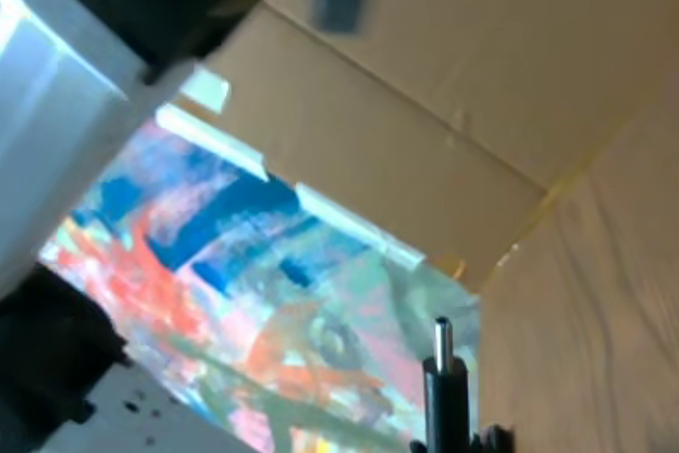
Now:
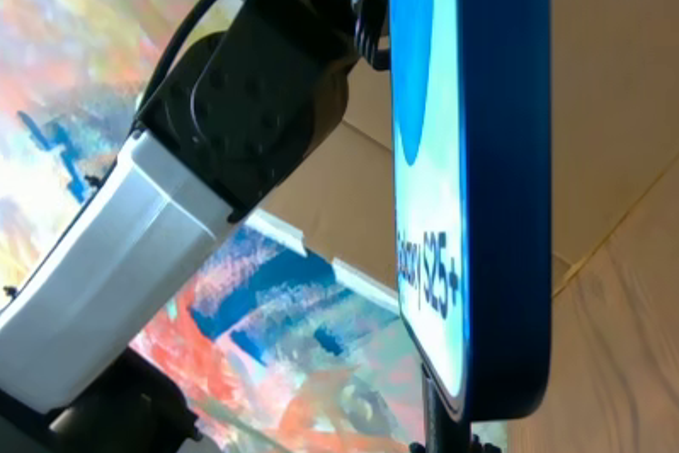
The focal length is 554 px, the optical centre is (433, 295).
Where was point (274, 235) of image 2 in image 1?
[232, 158]
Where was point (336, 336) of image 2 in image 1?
[303, 267]
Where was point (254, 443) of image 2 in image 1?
[223, 378]
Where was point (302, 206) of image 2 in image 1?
[261, 127]
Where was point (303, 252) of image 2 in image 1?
[265, 177]
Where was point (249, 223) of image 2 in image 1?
[202, 143]
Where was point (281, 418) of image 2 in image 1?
[249, 351]
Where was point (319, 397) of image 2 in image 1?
[287, 330]
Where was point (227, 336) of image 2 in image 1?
[188, 267]
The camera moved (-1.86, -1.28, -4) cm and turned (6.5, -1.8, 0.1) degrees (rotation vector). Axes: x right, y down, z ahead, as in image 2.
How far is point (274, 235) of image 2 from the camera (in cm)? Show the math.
Same point in image 1: (232, 158)
Lens distortion: small
Without the rotation = (232, 158) rotated by (-6.5, 1.8, -0.1) degrees = (255, 225)
Parallax in x = 255 - 274 = -19 px
Pixels from centre = 255 - 433 = -178 px
Depth = (focal length · move right - pixels from centre · move ahead) / parallax = (554 · (-1.86) - (-178) · (-4)) / (-19) = (-1030.44 - 712) / (-19) = -1742.44 / (-19) = 91.7 cm
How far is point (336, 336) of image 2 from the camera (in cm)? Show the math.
Same point in image 1: (303, 267)
Lens distortion: small
Without the rotation = (303, 267) rotated by (-6.5, 1.8, -0.1) degrees = (321, 330)
Parallax in x = 321 - 336 = -15 px
Pixels from centre = 321 - 433 = -112 px
Depth = (focal length · move right - pixels from centre · move ahead) / parallax = (554 · (-1.86) - (-112) · (-4)) / (-15) = (-1030.44 - 448) / (-15) = -1478.44 / (-15) = 98.6 cm
